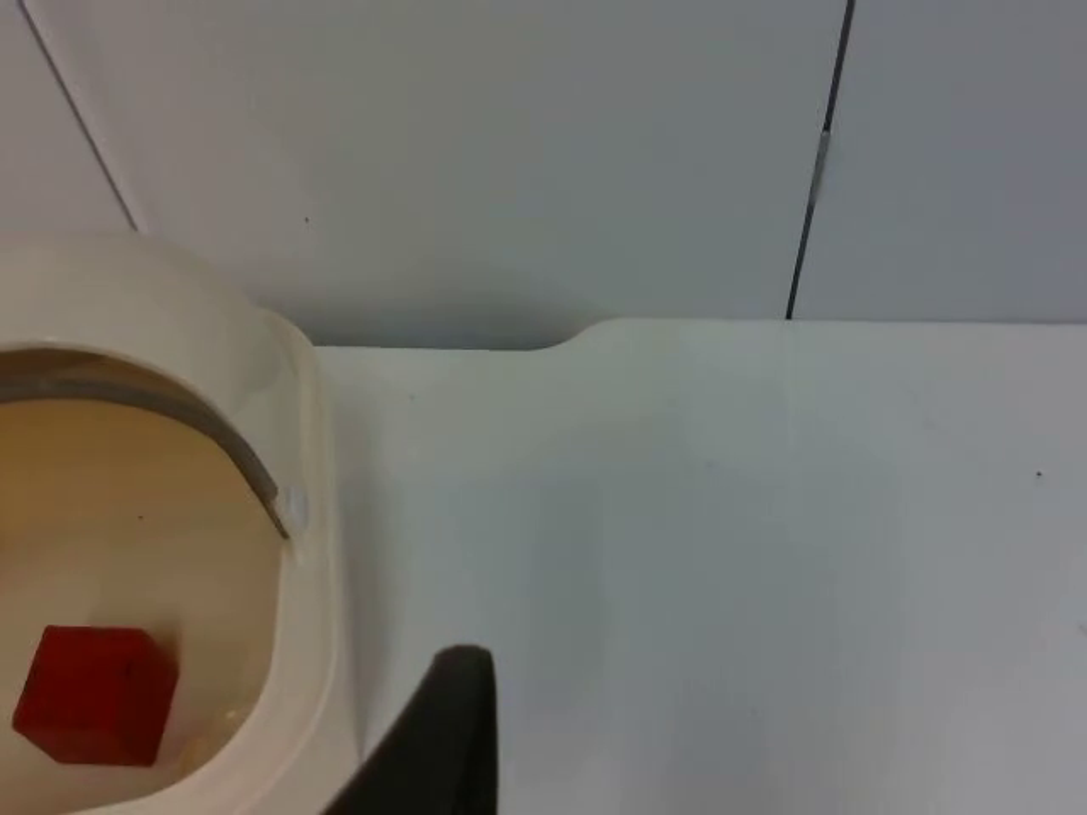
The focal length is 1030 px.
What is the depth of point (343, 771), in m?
0.463
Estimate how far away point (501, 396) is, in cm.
63.7
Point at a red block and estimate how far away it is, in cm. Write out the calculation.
Location: (99, 686)
Opposite edges: (79, 763), (112, 628)
Apparent size = √((112 − 79)² + (763 − 628)²) = 139 px
Physical size ≈ 6.7 cm
Depth = focal length × physical size / apparent size = 1030 × 6.7 / 139 = 49.6 cm
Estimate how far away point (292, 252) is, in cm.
64.0
